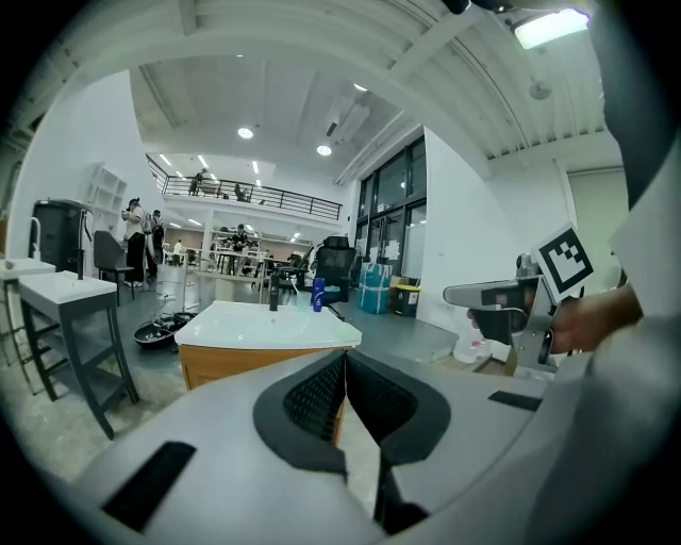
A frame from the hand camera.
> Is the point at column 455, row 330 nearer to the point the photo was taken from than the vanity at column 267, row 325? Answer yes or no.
no
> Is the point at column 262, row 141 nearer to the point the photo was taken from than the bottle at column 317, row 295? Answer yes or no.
no
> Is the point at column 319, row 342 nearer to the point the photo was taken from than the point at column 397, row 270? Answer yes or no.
yes
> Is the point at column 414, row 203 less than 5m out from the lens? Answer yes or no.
yes
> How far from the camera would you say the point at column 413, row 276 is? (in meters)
Depth: 3.43m.
